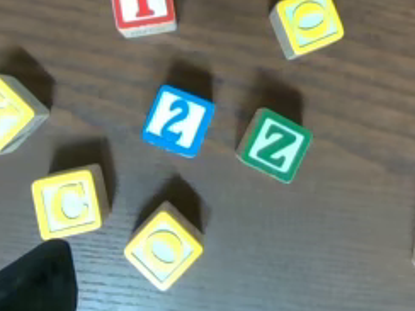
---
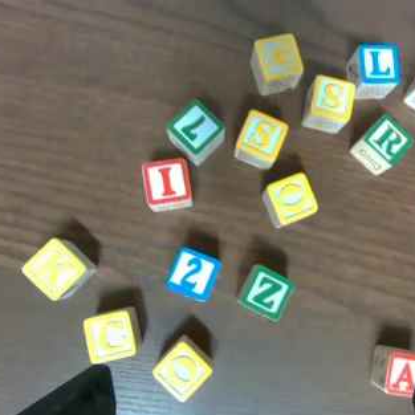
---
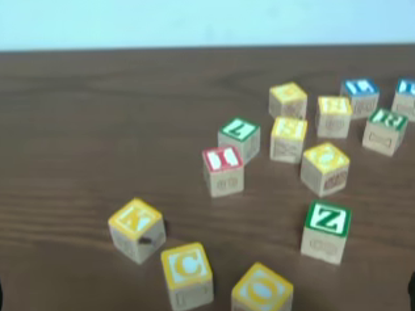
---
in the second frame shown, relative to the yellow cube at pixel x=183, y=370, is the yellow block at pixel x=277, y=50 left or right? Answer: right
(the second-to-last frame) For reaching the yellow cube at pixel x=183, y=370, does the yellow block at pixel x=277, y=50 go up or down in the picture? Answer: down
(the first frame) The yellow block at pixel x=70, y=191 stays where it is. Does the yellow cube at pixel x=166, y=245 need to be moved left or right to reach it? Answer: left
